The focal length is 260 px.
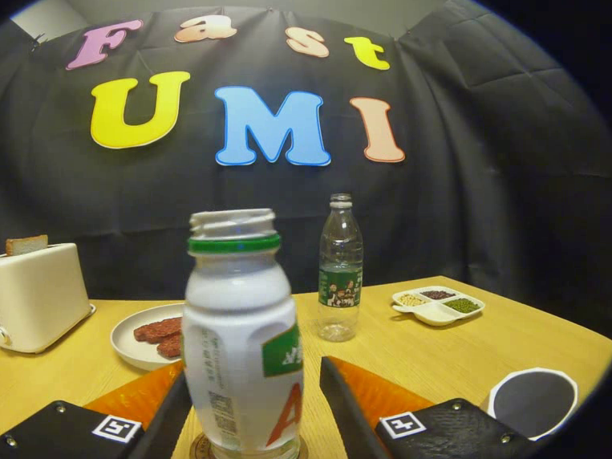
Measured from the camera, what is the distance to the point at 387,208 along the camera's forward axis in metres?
0.808

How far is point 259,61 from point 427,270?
3.229 feet

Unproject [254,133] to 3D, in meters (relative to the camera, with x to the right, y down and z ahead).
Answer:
(-0.126, -0.298, 0.654)

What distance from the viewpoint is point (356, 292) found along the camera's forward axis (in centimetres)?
29.8

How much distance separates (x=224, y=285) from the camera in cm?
7.9

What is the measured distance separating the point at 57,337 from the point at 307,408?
0.966 ft

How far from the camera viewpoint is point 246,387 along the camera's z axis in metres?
0.073

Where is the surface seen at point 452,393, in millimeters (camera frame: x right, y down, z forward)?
(146, 161, 167)

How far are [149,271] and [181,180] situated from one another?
26.9 centimetres

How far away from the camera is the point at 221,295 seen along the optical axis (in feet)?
0.253

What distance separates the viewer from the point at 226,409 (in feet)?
0.240

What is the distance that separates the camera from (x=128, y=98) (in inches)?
20.70

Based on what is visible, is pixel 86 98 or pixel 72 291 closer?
pixel 72 291

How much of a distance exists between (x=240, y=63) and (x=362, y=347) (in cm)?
87.7

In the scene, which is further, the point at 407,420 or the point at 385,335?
the point at 385,335

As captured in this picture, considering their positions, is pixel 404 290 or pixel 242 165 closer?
pixel 404 290

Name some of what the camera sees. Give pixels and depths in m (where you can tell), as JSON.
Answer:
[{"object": "white bottle", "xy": [242, 345], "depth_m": 0.073}, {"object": "cup", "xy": [533, 402]}]

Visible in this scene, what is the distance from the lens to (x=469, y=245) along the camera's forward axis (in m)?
0.848
